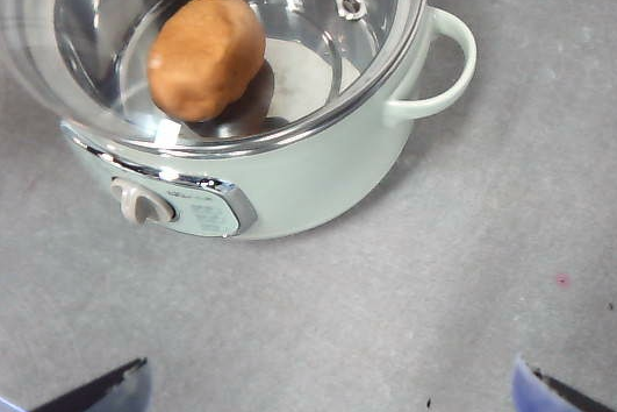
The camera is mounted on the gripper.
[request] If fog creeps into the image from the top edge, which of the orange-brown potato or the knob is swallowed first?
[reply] the orange-brown potato
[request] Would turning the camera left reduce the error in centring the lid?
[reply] yes
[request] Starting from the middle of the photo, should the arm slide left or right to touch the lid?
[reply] left
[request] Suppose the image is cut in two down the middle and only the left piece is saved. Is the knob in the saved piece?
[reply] yes
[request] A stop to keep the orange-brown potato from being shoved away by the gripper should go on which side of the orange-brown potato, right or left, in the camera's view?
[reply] left
